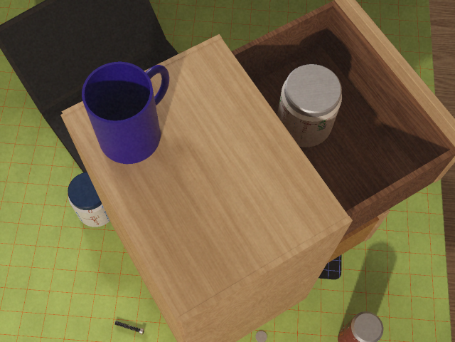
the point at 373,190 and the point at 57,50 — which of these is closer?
the point at 373,190

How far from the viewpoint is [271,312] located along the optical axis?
107.8cm

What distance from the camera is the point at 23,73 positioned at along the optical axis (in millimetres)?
1267

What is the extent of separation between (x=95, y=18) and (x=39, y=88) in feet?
0.60

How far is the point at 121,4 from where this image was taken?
131.7 cm

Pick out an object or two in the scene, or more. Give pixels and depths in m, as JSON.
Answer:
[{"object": "can", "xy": [362, 328], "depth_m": 1.031}, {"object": "jar", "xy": [87, 201], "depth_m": 1.143}]

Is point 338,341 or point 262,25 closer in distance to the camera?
point 338,341

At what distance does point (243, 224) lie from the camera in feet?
2.54

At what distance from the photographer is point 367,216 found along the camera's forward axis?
2.927ft

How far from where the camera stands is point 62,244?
1.22 meters

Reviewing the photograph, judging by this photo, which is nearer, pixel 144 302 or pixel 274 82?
pixel 274 82

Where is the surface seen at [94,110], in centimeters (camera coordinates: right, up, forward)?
(-16.3, 7.4, 77.6)

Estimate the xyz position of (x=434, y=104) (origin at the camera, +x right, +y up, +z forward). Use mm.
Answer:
(281, 90, 858)

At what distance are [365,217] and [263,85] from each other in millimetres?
277

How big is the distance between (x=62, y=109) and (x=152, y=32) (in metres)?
0.26

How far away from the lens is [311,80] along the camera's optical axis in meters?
0.90

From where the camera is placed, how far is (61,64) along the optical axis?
1300 millimetres

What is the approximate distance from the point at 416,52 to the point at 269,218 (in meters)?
0.80
